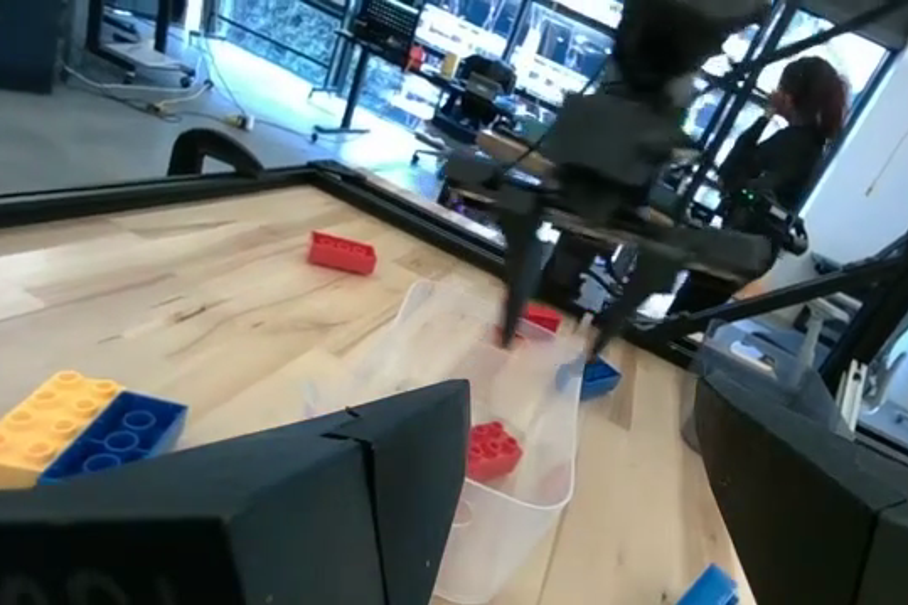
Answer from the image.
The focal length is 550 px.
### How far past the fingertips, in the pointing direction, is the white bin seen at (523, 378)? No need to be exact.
Approx. 14 in.

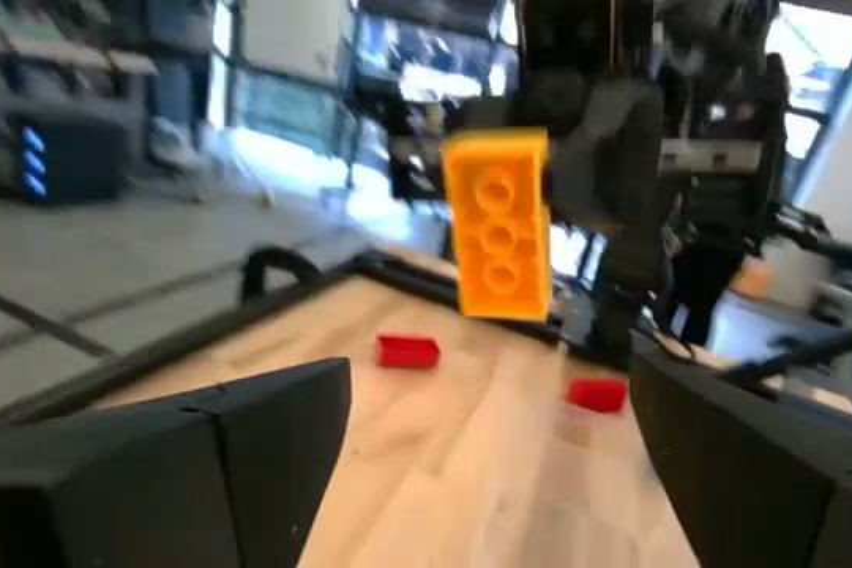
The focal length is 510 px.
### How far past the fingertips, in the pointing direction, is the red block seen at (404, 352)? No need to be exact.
Approx. 15 in.

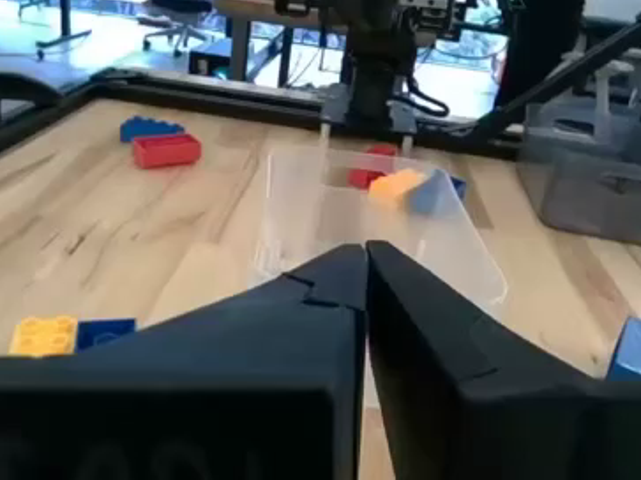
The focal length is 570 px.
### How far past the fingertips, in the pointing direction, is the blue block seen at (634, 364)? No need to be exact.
Approx. 8 in.

